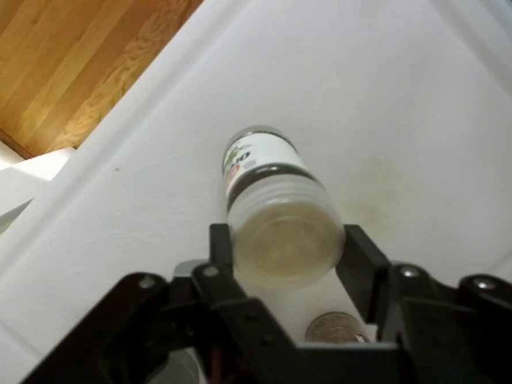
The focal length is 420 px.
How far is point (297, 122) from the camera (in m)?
0.277
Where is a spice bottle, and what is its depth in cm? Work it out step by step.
Position in the image: (285, 225)
Endpoints: (228, 213), (329, 199)
Size in pixels = sqrt((329 - 228)^2 + (213 - 199)^2) = 102 px
Physical size: about 4.1 cm
Distance = focal length * physical size / size in pixels = 420 * 4.1 / 102 = 16.9 cm
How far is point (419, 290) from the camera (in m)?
0.114
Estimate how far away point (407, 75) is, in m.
0.268
